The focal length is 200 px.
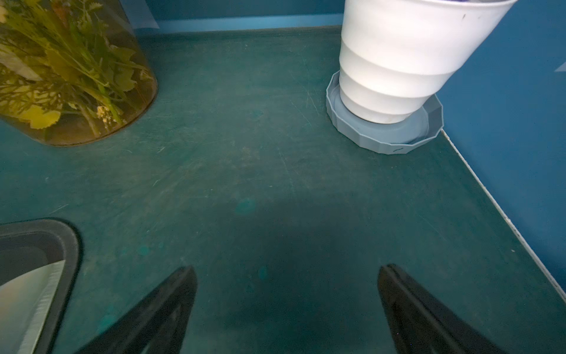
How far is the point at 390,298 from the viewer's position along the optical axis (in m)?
0.089

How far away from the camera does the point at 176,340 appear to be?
8.5 cm

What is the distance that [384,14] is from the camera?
0.508 feet

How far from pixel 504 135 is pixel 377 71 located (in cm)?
19.4

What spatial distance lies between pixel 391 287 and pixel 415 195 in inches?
5.80

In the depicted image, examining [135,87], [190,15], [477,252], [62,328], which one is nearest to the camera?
[62,328]

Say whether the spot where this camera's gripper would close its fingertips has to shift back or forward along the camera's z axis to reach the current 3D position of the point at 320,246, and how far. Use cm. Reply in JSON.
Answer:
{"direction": "forward", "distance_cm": 7.8}

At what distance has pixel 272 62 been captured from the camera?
31.8 cm

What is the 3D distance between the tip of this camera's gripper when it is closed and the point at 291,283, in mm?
69

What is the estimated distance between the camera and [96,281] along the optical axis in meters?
0.150

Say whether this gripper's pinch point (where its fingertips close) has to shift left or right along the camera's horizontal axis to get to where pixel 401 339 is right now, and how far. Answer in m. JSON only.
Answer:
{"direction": "right", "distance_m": 0.045}

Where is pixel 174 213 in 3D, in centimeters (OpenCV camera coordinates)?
(-9.7, 3.6, 18.1)

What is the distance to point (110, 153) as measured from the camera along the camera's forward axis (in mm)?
211

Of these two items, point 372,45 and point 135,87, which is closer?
point 372,45

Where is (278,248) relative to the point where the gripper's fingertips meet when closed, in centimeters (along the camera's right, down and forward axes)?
(-0.8, 1.0, 7.5)

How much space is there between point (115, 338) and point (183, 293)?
3.2 cm

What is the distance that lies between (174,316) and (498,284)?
9.47 inches

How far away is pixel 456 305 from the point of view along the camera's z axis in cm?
15.4

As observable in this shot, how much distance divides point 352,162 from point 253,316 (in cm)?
16.5

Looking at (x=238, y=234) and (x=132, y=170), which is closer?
(x=238, y=234)

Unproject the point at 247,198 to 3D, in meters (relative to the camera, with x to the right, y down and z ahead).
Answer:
(-0.033, 0.024, 0.193)

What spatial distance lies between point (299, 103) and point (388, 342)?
0.243 meters

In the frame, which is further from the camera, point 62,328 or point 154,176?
point 154,176

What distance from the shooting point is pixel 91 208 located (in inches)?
7.03

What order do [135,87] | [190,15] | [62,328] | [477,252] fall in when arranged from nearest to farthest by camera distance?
[62,328] < [477,252] < [135,87] < [190,15]

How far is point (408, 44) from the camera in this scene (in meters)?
0.160

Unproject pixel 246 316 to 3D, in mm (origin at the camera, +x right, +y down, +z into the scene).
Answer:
(-25, 98, 143)
